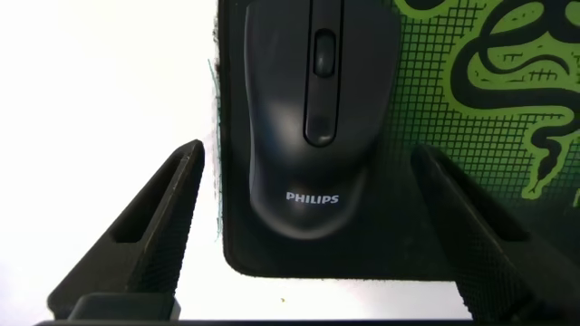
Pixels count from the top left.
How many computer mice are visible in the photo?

One computer mouse

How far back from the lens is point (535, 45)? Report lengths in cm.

12.8

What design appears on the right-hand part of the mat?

The mat bears a black and green design of a winding, serpent-like figure over a grid pattern.

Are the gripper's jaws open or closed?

Open

